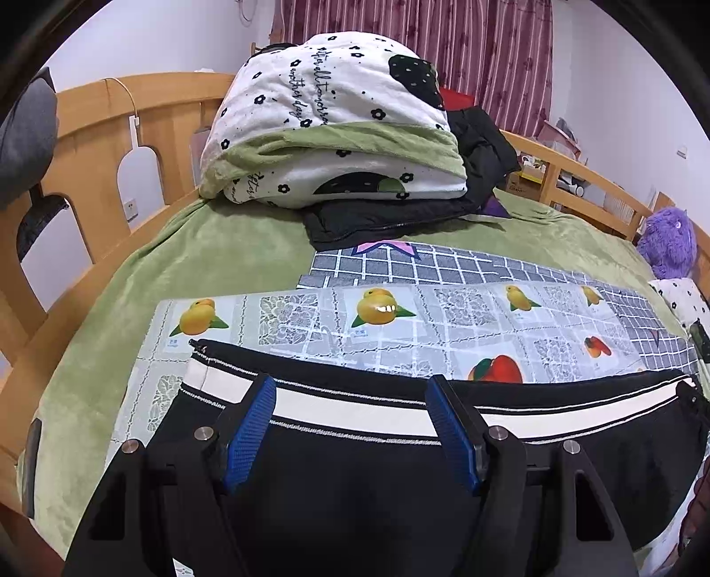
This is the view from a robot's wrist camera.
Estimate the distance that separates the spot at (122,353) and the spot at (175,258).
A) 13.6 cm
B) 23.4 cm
B) 23.4 cm
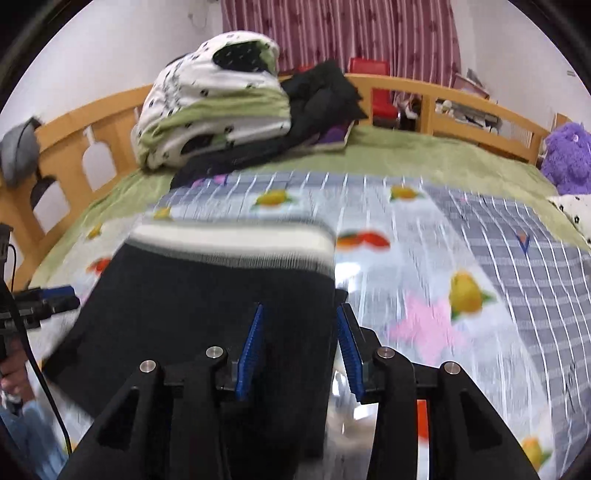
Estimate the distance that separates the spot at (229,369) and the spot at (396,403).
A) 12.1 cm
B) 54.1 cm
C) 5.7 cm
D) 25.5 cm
C) 5.7 cm
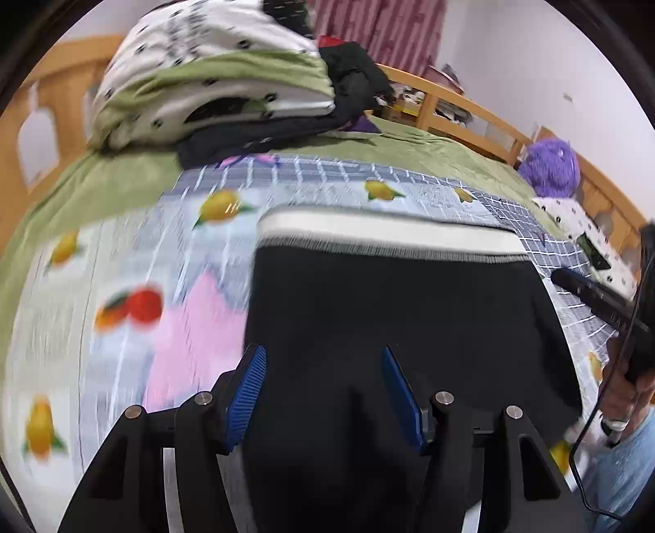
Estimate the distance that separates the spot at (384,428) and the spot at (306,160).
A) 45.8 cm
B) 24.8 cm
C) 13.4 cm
A) 45.8 cm
